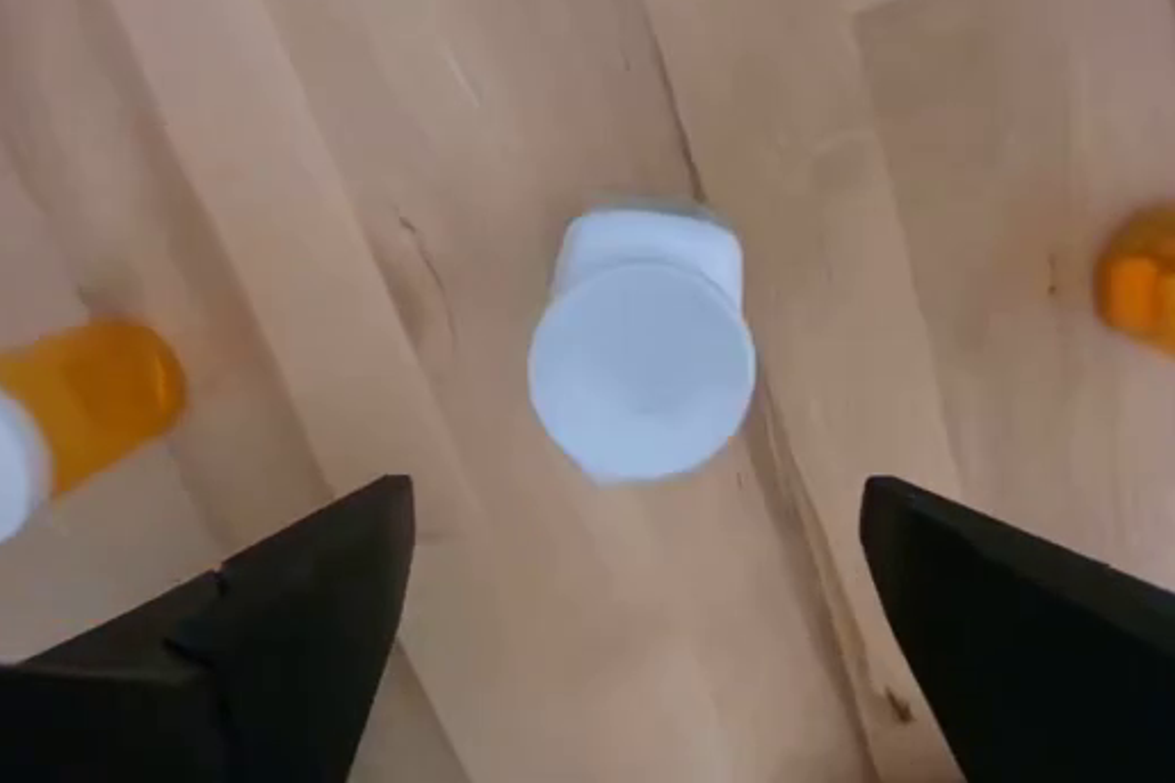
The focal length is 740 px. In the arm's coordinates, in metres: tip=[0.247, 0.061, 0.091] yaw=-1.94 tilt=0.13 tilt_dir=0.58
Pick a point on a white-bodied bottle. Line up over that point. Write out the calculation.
White-bodied bottle: pixel (639, 354)
Spot straight below the gripper: (649, 448)
Gap right in the picture ≈ -0.002 m
Gap up in the picture ≈ 0.016 m
Picture right, in the arm's axes = (cos(yaw), sin(yaw)) = (cos(-1.94), sin(-1.94)) = (-0.361, -0.933)
Picture up, in the arm's axes = (-sin(yaw), cos(yaw)) = (0.933, -0.361)
Move = gap right × picture right + gap up × picture up = -0.002 × (-0.361, -0.933) + 0.016 × (0.933, -0.361) = (0.016, -0.004) m
Target = tip + move = (0.247, 0.061) + (0.016, -0.004) = (0.263, 0.057) m
Length of the move = √(0.016² + (-0.004)²) = 0.016 m
Lined up already (within 0.02 m)? 0.016 < 0.02, so yes
